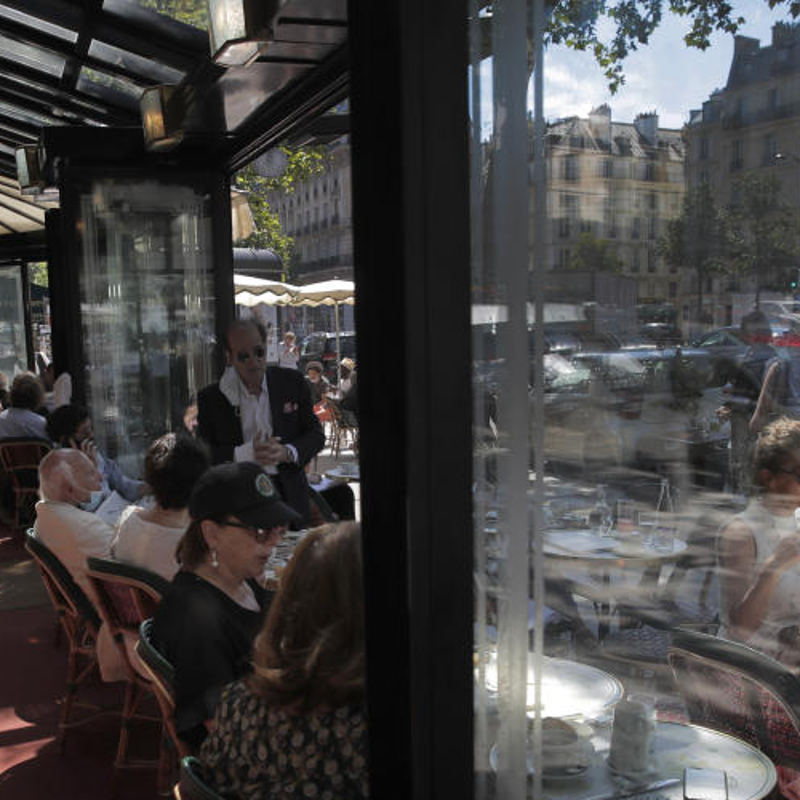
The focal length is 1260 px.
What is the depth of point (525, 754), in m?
1.936
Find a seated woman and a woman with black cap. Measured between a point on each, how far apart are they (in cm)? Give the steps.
Seated woman: pixel (304, 709), depth ≈ 257.3 cm
Woman with black cap: pixel (218, 588), depth ≈ 353.9 cm
Gap across the image ≈ 36.0 cm
Depth gap = 353.9 - 257.3 = 96.6 cm
Distance = √(gap across the image² + depth gap²) = √(36.0² + 96.6²) = 103.1 cm
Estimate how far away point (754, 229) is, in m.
1.895
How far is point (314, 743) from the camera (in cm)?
254.1
